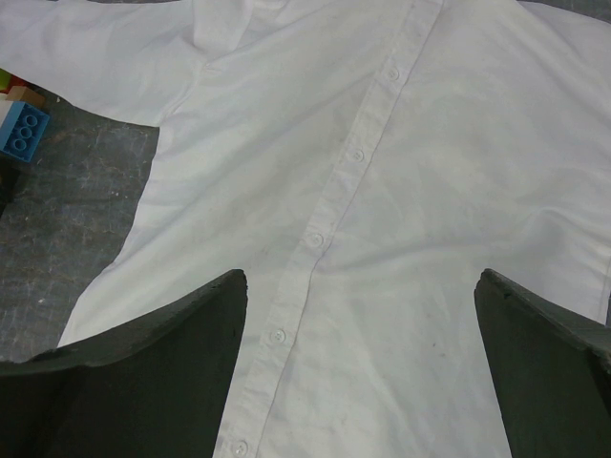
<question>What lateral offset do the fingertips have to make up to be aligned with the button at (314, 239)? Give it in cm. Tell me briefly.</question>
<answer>Should be 4.2 centimeters left.</answer>
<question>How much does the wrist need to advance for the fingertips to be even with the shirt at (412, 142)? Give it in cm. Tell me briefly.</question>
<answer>Approx. 20.2 centimeters.</answer>
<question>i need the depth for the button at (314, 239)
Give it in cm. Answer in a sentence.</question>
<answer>It's 36.0 centimeters away.</answer>
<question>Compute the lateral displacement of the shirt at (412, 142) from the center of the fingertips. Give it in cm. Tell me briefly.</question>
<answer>4.3 centimeters right, more or less.</answer>
